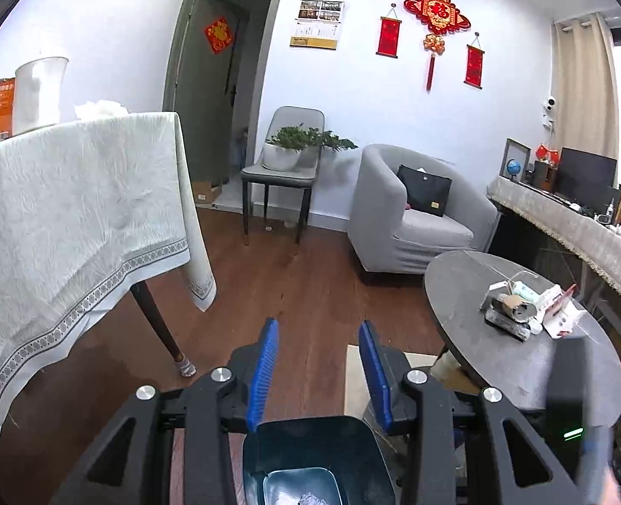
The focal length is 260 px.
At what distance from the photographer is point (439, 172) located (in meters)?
1.394

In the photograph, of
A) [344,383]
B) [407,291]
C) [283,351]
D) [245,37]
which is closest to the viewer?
[344,383]

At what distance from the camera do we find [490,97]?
4.196 feet

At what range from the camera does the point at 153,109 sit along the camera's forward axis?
5.168 feet

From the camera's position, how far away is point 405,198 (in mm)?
1031

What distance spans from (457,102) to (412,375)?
191.9 centimetres

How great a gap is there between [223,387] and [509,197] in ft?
6.135

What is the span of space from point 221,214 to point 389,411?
198.6cm

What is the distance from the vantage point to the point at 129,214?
0.342 metres

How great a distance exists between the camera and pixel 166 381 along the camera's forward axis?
2.149ft

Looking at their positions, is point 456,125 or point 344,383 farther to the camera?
point 456,125

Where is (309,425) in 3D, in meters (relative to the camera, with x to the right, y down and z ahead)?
(-0.003, 0.302, 0.391)

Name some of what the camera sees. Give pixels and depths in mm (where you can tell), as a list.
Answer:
- white cloth [63, 215]
- crumpled silver wad [313, 503]
- teal trash bin [375, 459]: 330 mm
- grey armchair [410, 215]
- round grey table [470, 318]: 299 mm

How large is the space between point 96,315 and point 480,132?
2.092 meters

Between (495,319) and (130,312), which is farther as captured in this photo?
(130,312)

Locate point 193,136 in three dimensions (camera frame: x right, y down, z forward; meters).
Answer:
(-1.080, -1.071, 2.089)

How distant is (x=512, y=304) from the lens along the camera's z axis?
10.12 inches

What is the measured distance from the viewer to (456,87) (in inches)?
51.73
